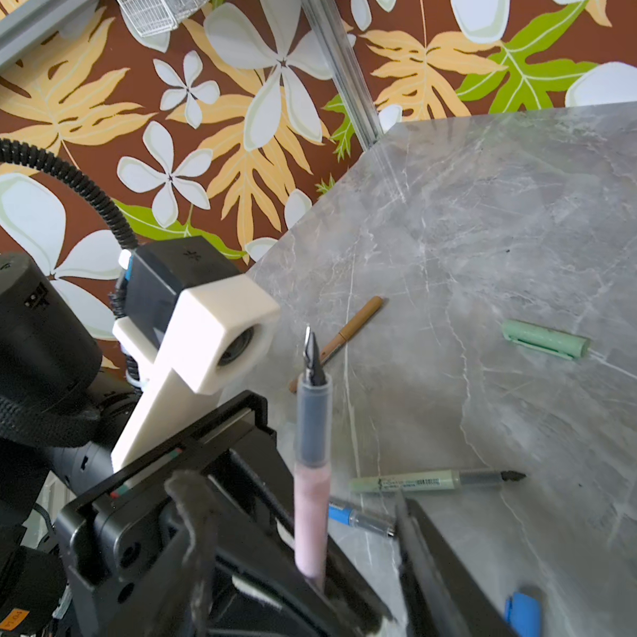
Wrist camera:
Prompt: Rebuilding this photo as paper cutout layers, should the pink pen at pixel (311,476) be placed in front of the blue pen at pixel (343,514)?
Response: yes

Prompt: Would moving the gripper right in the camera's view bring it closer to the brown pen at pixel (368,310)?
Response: yes

